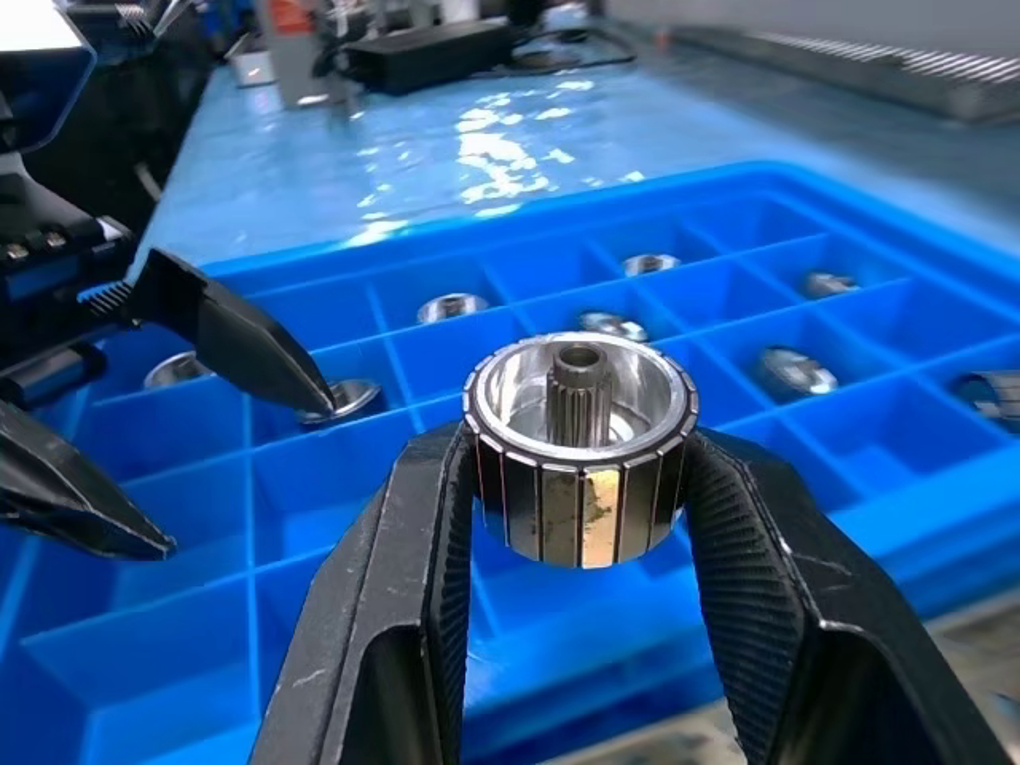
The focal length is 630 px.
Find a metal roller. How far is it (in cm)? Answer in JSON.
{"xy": [580, 453], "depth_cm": 8.5}
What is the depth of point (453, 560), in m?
0.069
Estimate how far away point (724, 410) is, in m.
0.226
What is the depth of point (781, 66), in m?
0.759
